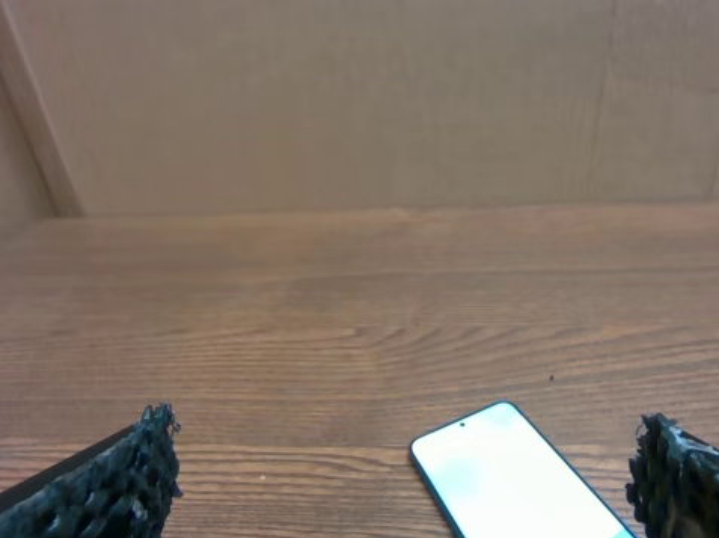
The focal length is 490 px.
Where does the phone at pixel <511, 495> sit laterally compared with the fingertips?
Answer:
It comes to 5.4 cm right.
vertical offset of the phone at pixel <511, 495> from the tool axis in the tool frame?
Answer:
Move the gripper 15.0 cm down.
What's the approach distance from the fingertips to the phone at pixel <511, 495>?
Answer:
About 11.2 cm along the axis.
